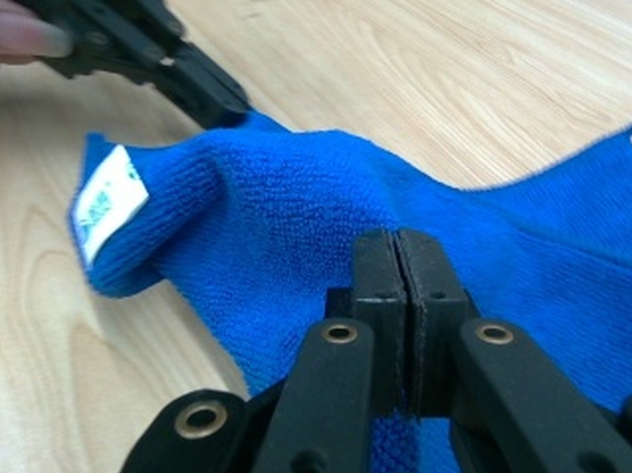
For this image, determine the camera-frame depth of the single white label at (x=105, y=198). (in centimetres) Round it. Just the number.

15

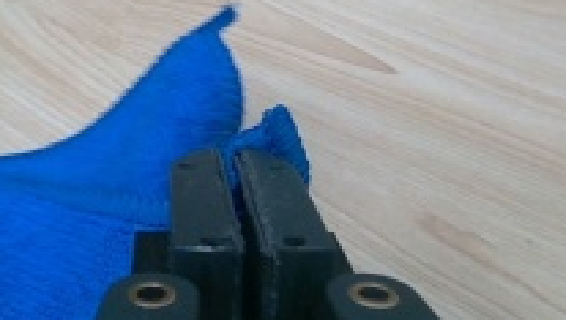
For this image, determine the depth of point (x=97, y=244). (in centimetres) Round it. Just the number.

15

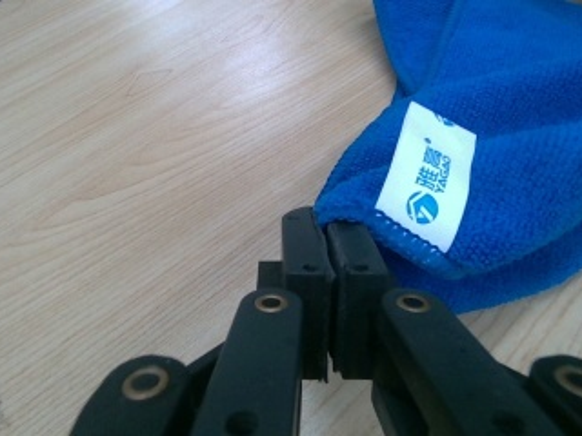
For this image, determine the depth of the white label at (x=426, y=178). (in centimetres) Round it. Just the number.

12

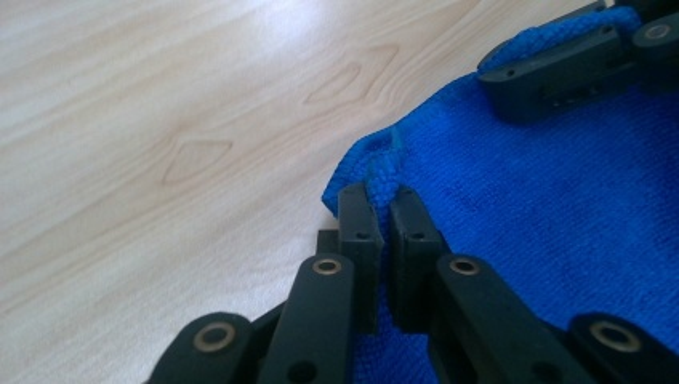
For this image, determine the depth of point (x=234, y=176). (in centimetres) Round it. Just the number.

14

